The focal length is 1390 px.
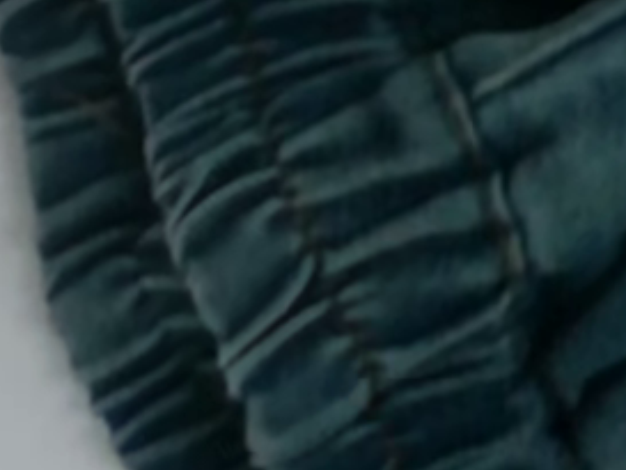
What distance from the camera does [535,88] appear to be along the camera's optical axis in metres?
0.196

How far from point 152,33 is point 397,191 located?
4.2 cm

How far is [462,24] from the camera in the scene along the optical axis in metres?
0.204

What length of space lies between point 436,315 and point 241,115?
39mm

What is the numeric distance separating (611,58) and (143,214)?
7.1 centimetres

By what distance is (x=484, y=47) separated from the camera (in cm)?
19.8

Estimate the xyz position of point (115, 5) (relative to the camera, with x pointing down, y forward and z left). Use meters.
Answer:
(-0.033, 0.198, 0.028)

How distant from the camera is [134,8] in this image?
0.197m

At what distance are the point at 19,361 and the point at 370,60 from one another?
0.222ft

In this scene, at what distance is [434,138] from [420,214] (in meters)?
0.011

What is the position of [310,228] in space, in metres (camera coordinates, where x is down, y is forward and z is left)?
(-0.001, 0.193, 0.000)

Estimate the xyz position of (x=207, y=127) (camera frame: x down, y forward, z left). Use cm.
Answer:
(-1.5, 19.6, 1.5)

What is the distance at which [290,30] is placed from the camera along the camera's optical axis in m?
0.199

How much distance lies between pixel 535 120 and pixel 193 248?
0.051 metres

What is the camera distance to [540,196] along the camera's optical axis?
19.5 centimetres

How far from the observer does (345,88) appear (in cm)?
19.8

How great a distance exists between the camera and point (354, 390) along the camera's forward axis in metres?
0.196

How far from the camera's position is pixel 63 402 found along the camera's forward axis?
0.673 feet
